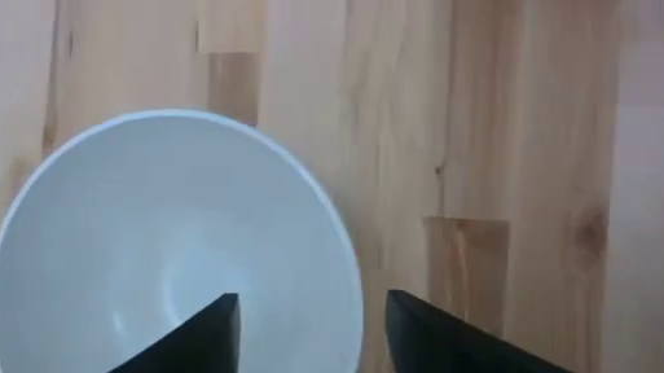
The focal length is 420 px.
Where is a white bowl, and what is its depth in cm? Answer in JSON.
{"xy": [171, 271], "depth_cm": 22.0}
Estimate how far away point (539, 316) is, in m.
0.201
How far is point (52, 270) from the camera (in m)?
0.188
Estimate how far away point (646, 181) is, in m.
0.195
